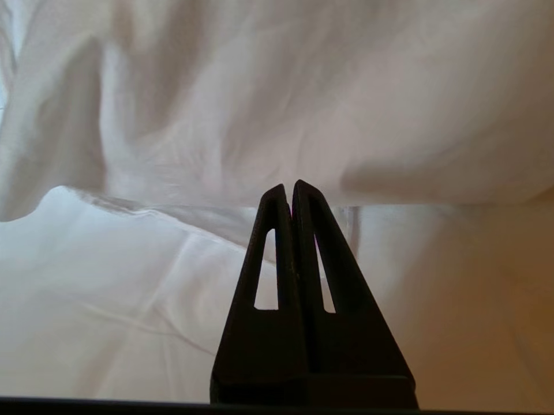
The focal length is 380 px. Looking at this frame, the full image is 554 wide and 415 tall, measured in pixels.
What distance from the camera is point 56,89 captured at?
14.7 centimetres

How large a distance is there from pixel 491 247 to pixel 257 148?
109 mm

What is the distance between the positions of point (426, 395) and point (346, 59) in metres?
0.126

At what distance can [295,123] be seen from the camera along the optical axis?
0.150 meters

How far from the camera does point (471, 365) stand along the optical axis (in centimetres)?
13.9

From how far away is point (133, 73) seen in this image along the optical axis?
147 mm

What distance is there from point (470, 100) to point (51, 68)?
0.513 feet

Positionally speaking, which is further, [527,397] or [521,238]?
[521,238]

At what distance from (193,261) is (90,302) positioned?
65 millimetres

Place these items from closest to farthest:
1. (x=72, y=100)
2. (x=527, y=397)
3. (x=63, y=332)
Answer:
(x=527, y=397)
(x=72, y=100)
(x=63, y=332)

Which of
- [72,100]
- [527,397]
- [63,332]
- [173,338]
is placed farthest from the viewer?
[63,332]

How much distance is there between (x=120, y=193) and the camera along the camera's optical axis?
205 millimetres

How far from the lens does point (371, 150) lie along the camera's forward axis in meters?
0.148

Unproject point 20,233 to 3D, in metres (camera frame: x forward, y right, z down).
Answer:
(0.275, -0.196, 0.020)

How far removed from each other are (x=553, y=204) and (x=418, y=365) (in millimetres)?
95

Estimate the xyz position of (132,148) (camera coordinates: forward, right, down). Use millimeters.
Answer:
(166, -65, -27)

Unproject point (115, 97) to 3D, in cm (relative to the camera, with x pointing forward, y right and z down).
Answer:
(15.3, -6.7, -4.6)

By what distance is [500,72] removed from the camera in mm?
129

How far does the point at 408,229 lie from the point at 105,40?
0.154m

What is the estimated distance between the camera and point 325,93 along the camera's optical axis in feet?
0.477

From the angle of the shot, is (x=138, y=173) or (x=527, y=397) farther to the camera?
(x=138, y=173)

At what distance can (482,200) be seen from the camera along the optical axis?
16.3 cm

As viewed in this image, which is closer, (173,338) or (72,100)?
(72,100)
